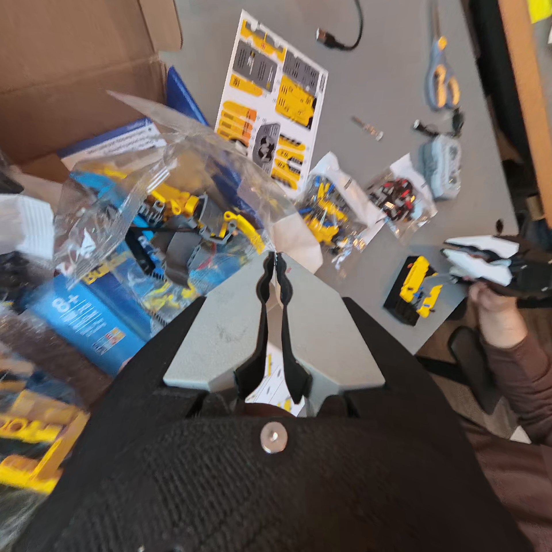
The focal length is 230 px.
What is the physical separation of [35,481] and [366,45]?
588 mm

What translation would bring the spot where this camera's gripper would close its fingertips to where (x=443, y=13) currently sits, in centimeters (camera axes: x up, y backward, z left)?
(47.2, -27.7, -31.1)

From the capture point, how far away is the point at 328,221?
1.021ft

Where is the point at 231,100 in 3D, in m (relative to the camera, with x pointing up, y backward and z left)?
(0.205, -0.270, 0.052)

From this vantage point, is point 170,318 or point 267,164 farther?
point 267,164

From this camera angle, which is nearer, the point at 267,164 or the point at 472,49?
the point at 267,164

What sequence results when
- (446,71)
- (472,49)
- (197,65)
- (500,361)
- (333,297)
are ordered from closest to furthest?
(333,297), (197,65), (446,71), (500,361), (472,49)

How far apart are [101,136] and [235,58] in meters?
0.179

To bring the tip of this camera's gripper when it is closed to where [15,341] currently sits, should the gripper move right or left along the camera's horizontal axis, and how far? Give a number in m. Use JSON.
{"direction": "left", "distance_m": 0.210}

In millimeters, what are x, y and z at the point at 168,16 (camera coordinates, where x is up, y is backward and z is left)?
(164, -147, 68)

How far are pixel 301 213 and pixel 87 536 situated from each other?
0.945ft

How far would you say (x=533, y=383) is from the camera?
17.63 inches

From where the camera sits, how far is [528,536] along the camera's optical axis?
0.293 meters

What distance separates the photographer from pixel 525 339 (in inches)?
16.92

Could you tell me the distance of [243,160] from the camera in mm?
180

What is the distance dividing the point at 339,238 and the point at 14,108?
1.055 ft

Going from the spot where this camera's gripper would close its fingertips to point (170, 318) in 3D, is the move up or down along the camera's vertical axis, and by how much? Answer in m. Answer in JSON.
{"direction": "down", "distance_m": 0.059}

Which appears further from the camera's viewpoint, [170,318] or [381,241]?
[381,241]

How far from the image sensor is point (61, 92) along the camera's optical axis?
0.547 feet

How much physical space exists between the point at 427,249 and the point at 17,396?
535mm

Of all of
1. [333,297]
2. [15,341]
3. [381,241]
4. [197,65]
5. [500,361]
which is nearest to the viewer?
[333,297]

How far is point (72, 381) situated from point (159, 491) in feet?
0.747

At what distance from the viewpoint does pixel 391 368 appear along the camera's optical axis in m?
0.068

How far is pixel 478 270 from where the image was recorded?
0.344 meters

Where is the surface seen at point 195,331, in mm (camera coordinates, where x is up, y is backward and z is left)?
(-19, -80, 28)

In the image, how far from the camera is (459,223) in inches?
18.25

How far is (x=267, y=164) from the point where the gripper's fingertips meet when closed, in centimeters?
18.6
